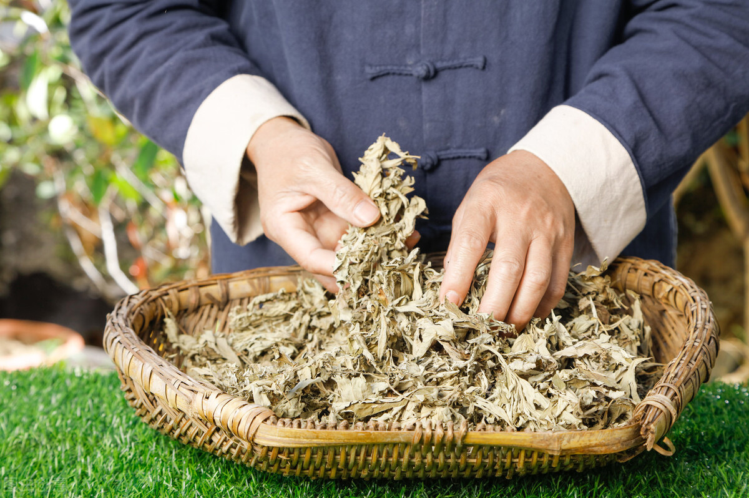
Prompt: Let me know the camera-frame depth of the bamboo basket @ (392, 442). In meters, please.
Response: 0.66 meters

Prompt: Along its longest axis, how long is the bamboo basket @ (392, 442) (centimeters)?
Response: 45 centimeters

